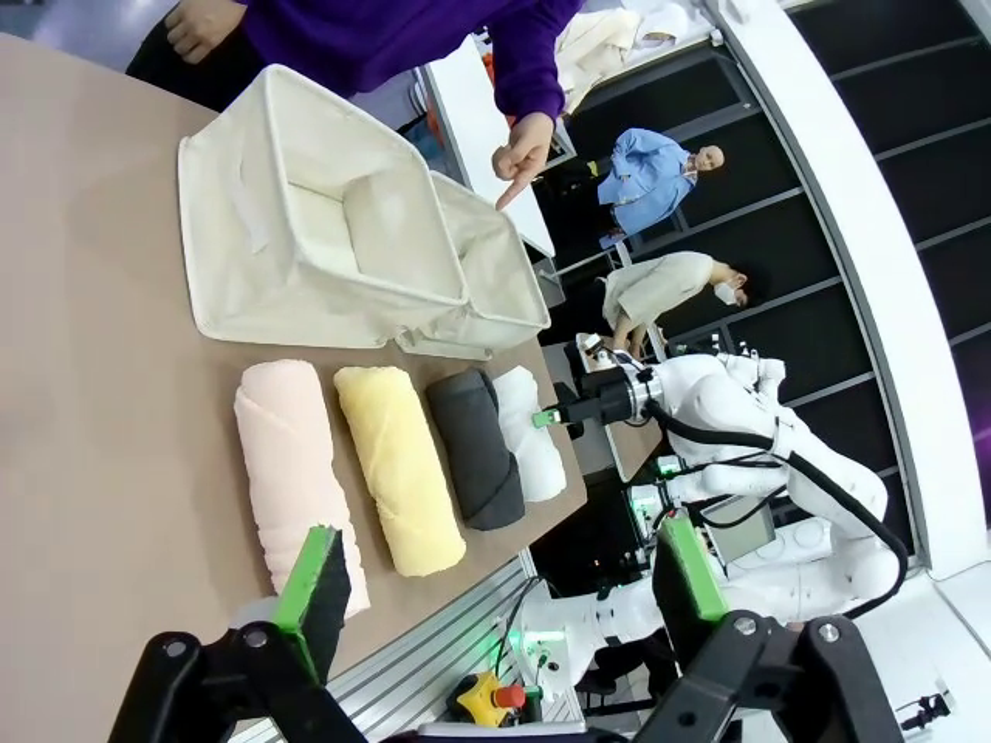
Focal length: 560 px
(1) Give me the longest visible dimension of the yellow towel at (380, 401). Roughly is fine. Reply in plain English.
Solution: 21 cm or so.
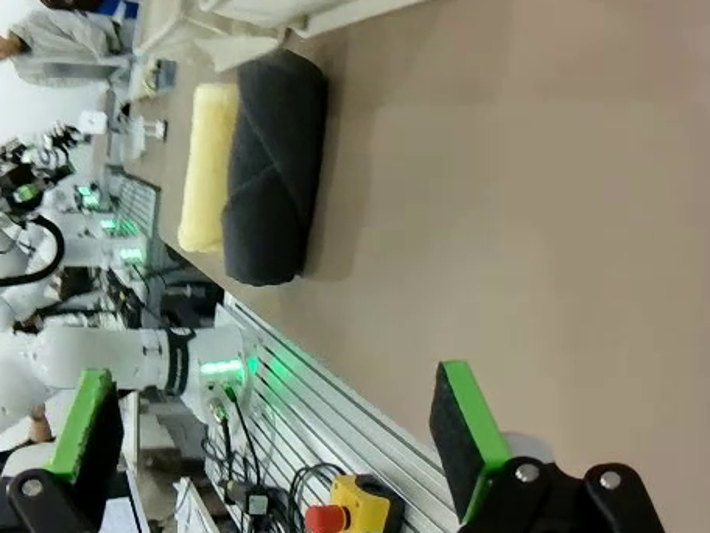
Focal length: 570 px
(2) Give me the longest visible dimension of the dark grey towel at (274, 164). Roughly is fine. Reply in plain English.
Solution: 22 cm or so.
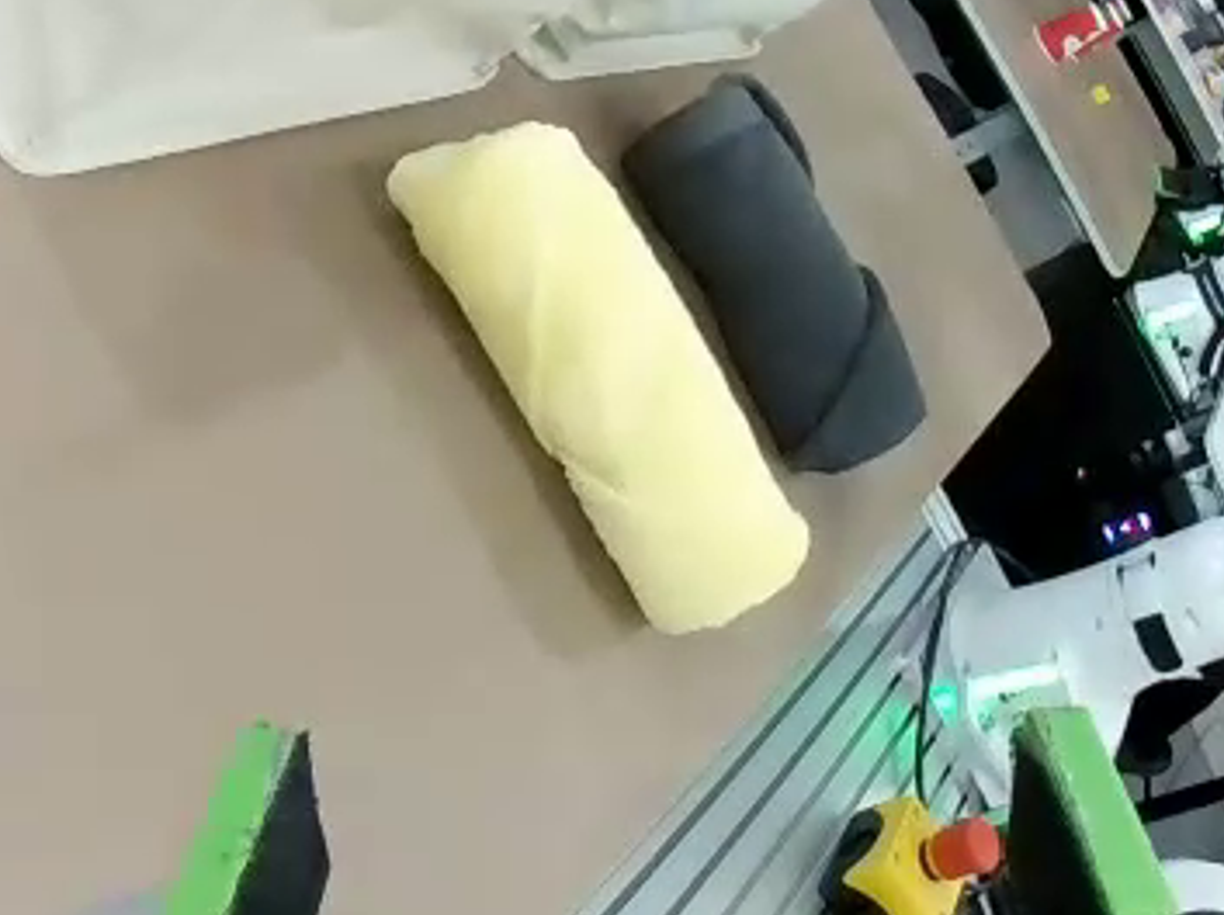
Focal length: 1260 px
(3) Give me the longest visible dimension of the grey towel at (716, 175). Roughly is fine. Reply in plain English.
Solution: 20 cm or so.
